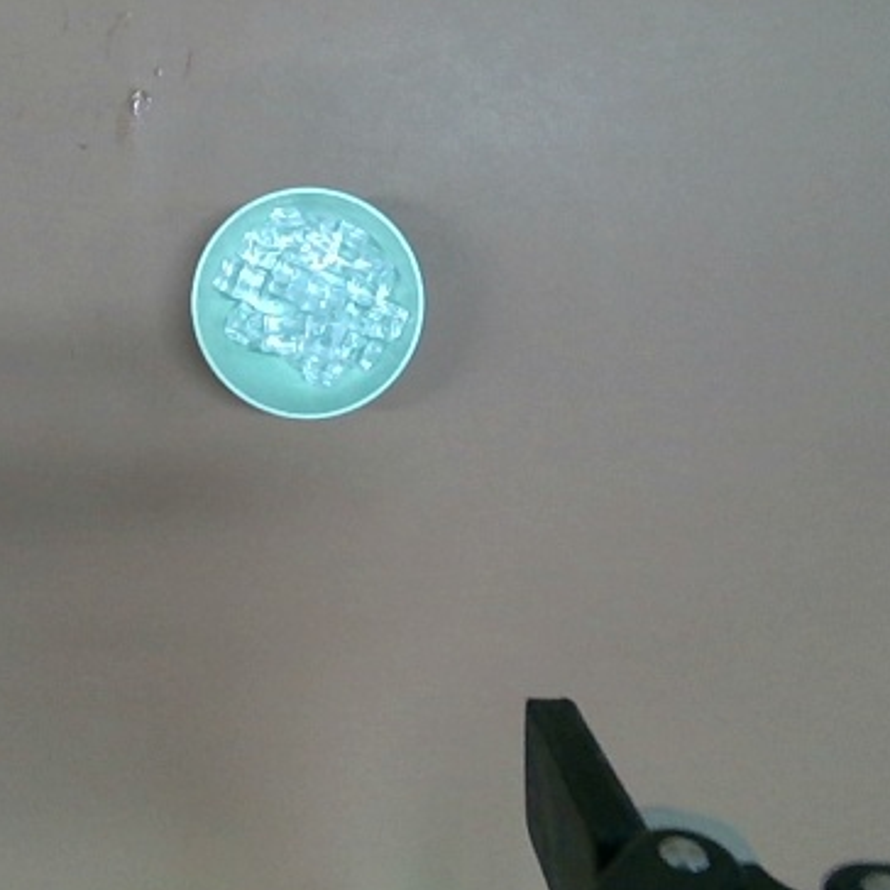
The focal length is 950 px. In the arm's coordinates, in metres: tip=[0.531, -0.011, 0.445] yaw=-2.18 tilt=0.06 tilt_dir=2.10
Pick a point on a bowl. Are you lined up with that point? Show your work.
Bowl: at (262, 380)
Spot straight below the gripper: (300, 354)
Offset right in the picture ~ -0.023 m
Offset up in the picture ~ -0.015 m
Picture right, in the arm's axes = (cos(yaw), sin(yaw)) = (cos(-2.18), sin(-2.18)) = (-0.572, -0.820)
Picture up, in the arm's axes = (-sin(yaw), cos(yaw)) = (0.820, -0.572)
Move = offset right * picture right + offset up * picture up = -0.023 * (-0.572, -0.820) + (-0.015) * (0.820, -0.572) = (0.001, 0.027) m
Target = tip + move = (0.531, -0.011) + (0.001, 0.027) = (0.532, 0.016) m
Length of the move = sqrt(0.001**2 + 0.027**2) = 0.027 m
Lined up (within 0.02 m)? 0.027 >= 0.02, so no
